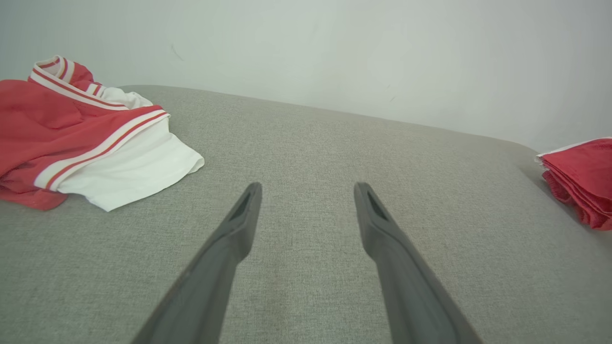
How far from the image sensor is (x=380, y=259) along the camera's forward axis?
75mm

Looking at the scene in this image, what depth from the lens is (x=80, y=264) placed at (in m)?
0.170

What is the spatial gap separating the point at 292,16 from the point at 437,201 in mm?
474

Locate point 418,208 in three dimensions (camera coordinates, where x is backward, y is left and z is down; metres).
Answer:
(-0.279, -0.138, 0.052)

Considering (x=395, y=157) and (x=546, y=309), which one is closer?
(x=546, y=309)

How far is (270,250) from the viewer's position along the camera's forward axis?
0.676ft

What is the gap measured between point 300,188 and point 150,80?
0.530 metres

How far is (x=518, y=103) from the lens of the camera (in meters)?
0.698

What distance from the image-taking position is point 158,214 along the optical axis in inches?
8.28

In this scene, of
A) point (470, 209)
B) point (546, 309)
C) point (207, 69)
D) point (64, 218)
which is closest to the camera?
point (64, 218)

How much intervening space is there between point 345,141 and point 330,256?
0.195m

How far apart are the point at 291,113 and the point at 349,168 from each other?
0.165 metres

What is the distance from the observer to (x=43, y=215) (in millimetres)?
192

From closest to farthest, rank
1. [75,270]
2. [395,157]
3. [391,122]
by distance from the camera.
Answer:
1. [75,270]
2. [395,157]
3. [391,122]

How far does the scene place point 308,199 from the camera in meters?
0.254

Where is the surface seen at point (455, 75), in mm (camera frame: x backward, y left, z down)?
(-626, -417, -245)

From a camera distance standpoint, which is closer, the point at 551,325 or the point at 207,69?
the point at 551,325

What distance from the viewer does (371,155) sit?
34.3 centimetres

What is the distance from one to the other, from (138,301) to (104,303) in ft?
0.073

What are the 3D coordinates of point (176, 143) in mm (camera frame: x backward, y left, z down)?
(-276, 150, -26)

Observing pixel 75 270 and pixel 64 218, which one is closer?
pixel 75 270

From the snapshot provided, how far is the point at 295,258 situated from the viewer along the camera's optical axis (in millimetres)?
206

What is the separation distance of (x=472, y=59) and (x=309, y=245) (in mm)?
686
